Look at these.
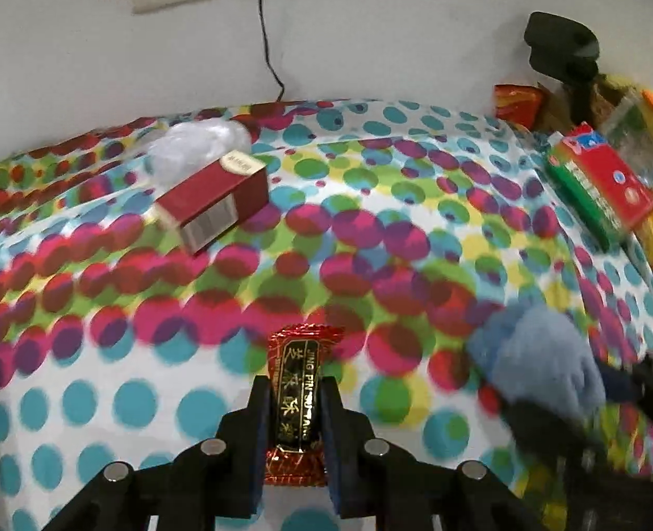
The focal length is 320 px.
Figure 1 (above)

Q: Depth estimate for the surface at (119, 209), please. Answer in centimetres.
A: About 18.4 cm from the camera.
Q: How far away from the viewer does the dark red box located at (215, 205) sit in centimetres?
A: The dark red box located at (215, 205) sits about 15.6 cm away.
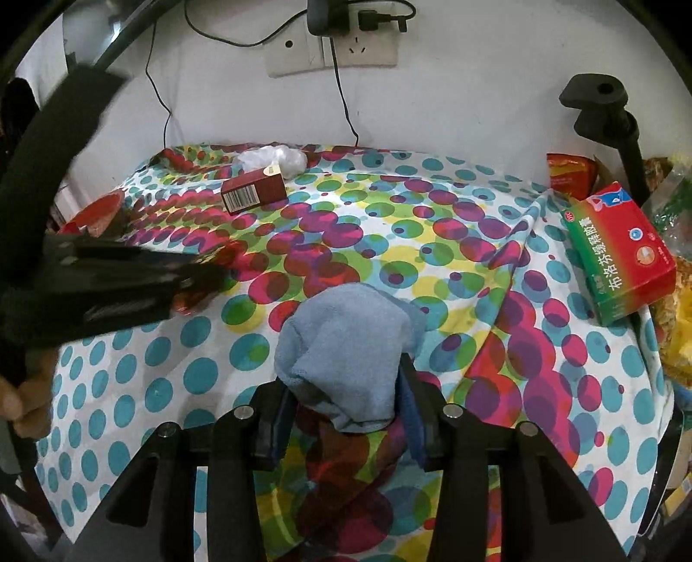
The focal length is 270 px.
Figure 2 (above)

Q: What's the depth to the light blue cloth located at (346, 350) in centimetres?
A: About 9.5 cm from the camera.
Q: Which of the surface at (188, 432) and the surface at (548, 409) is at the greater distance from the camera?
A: The surface at (548, 409).
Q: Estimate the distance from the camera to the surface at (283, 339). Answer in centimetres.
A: That's 10.1 cm.
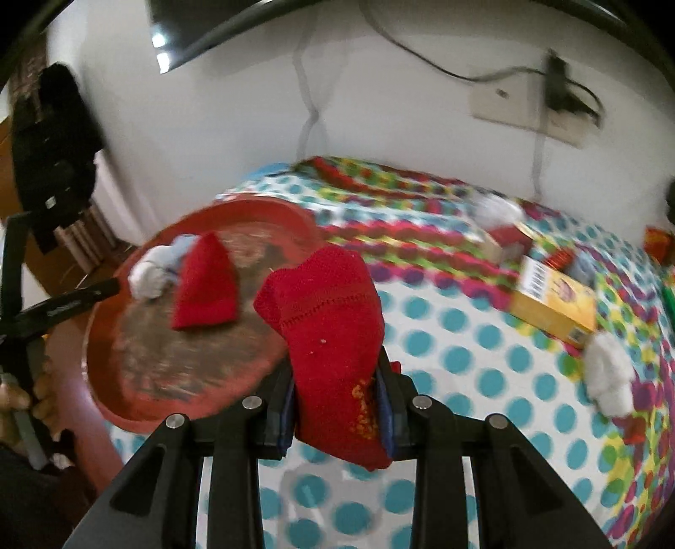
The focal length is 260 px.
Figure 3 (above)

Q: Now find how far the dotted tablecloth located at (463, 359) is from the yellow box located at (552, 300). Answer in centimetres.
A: They're about 9.3 cm apart.
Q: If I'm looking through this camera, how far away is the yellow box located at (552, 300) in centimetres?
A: The camera is 15.8 cm from the yellow box located at (552, 300).
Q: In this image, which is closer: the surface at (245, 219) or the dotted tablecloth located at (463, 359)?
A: Should be the dotted tablecloth located at (463, 359).
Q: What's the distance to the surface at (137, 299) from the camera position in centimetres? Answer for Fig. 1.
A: Looks like 14.7 cm.
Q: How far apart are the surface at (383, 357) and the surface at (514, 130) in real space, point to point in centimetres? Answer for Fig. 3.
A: About 35.5 cm apart.
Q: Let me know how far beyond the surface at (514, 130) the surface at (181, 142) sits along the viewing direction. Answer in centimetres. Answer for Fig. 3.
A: Around 31.0 cm, I think.
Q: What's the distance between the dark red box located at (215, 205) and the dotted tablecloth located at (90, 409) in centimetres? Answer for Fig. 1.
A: Looks like 12.2 cm.
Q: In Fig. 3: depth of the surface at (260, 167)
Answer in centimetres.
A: Somewhere near 50.8 cm.
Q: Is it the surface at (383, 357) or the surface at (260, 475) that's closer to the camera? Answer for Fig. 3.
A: The surface at (383, 357), it seems.
